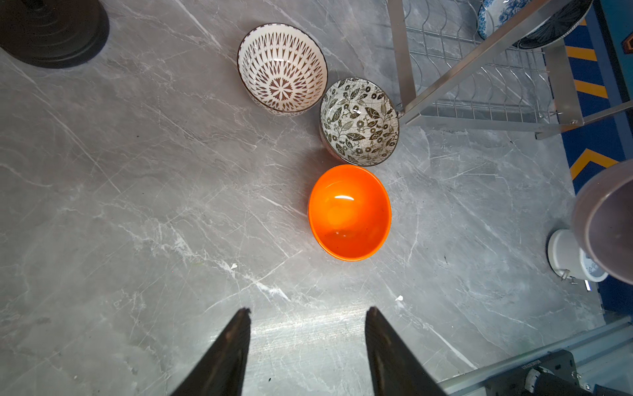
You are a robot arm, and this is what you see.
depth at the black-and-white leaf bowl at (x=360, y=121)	34 cm
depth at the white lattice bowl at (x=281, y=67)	32 cm
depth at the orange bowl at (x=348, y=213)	31 cm
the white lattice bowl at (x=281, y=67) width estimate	11 cm
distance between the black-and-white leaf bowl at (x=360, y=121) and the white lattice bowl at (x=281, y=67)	14 cm
